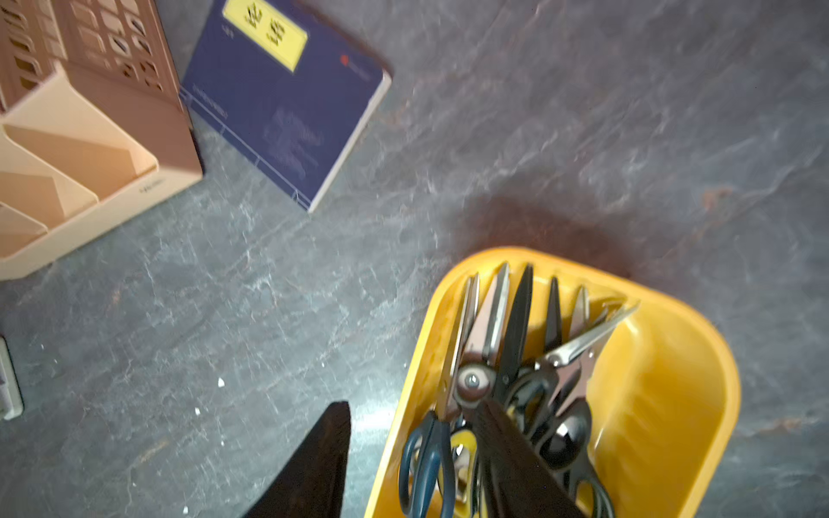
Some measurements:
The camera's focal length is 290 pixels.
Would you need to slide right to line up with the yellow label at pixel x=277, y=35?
no
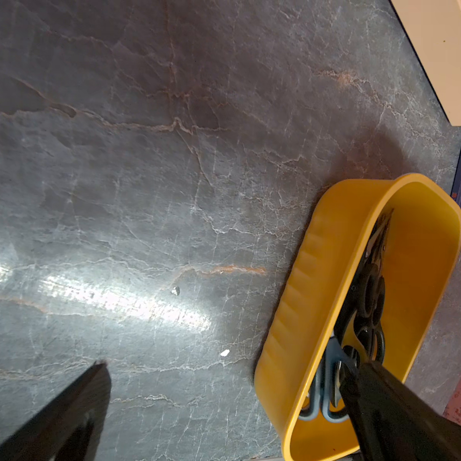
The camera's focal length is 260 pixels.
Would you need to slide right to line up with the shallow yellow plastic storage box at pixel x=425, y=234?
yes
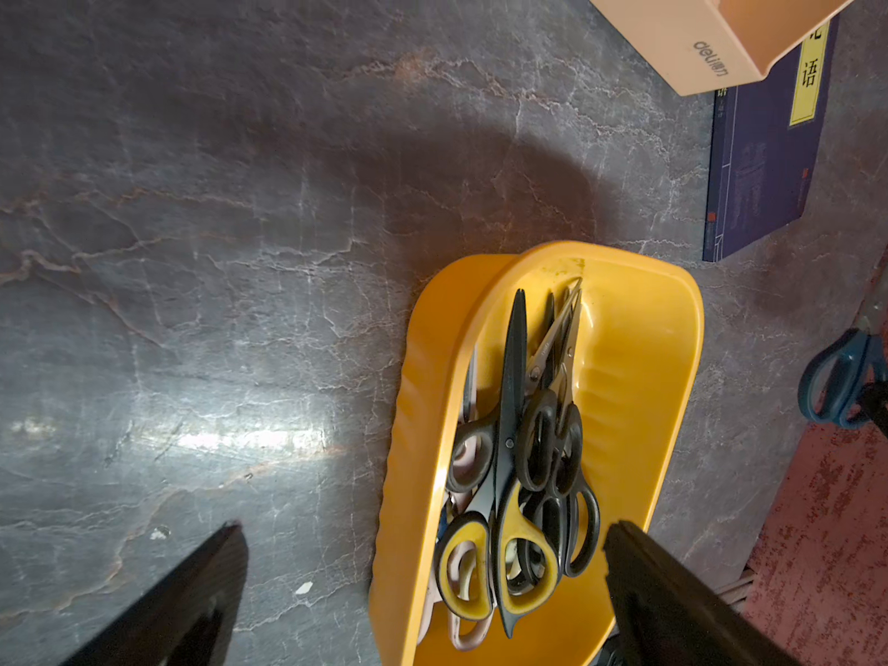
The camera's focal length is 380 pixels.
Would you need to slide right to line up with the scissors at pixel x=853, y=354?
yes
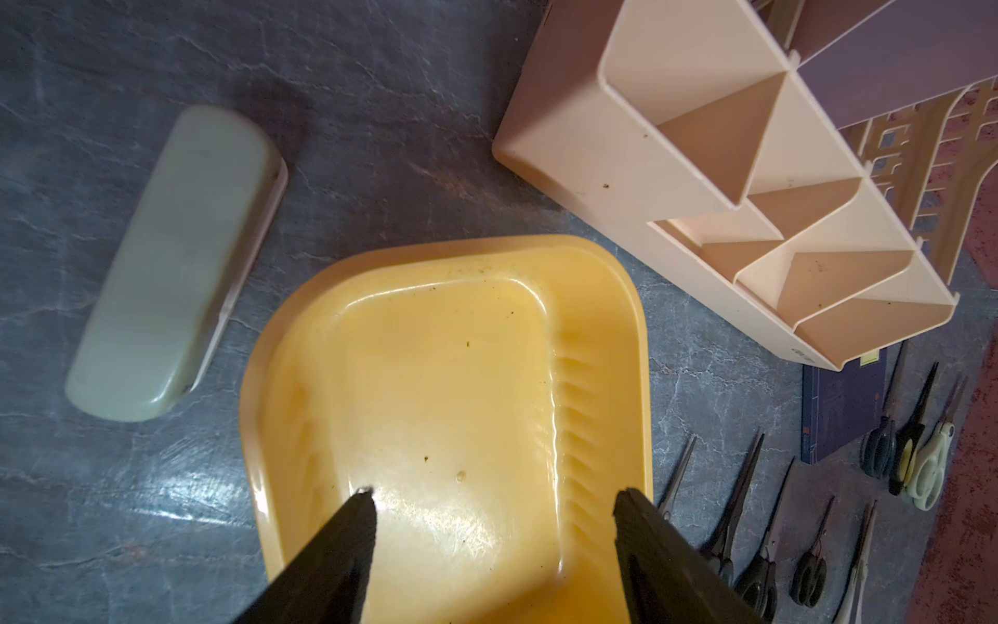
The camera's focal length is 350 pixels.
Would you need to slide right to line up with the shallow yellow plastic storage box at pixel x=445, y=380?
no
